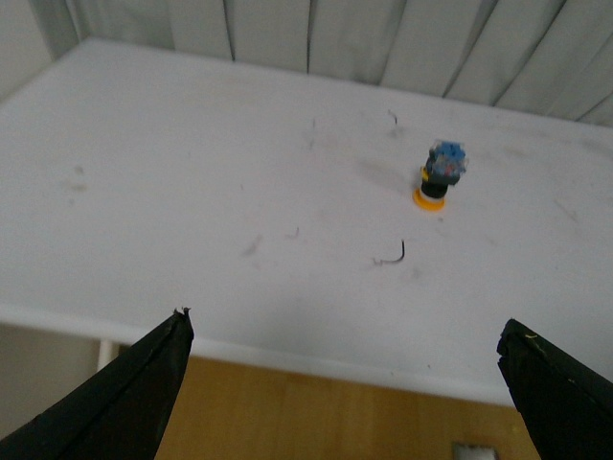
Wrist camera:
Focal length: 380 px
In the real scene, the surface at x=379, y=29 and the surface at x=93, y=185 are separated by 44 centimetres, point to point.
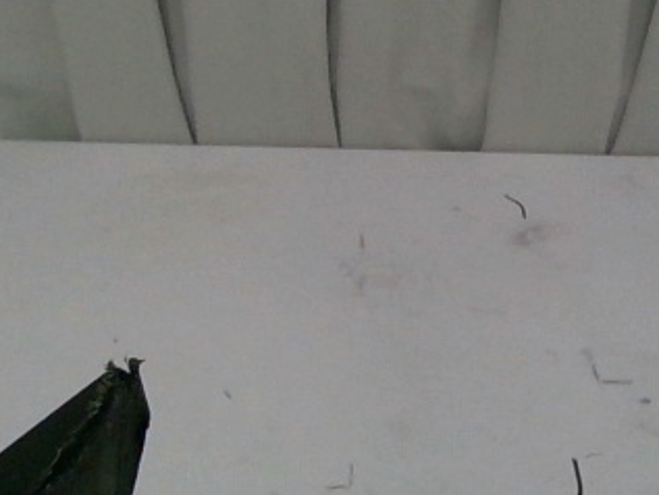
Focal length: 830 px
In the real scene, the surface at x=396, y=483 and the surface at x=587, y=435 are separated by 11 centimetres, point to point.
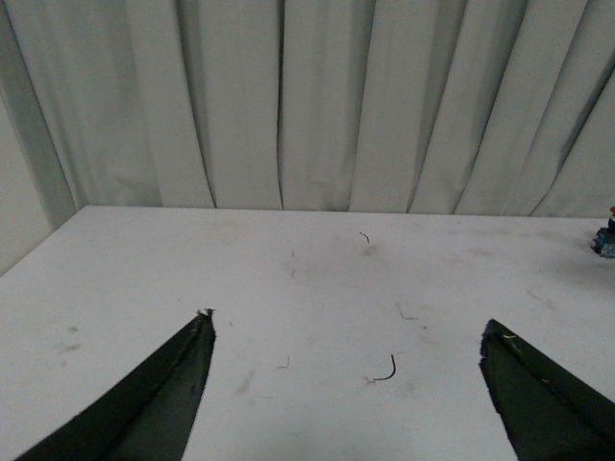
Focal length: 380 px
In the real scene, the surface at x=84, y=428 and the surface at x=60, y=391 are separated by 39 centimetres, point to point.
